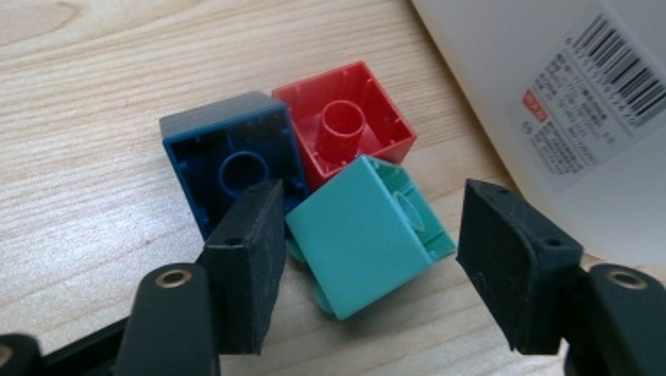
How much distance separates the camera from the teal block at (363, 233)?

9.2 cm.

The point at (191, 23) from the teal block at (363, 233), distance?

11.0 cm.

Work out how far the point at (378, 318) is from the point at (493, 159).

7.2 cm.

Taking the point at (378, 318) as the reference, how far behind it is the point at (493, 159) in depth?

3.0 cm.

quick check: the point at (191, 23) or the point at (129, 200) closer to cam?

The point at (129, 200).

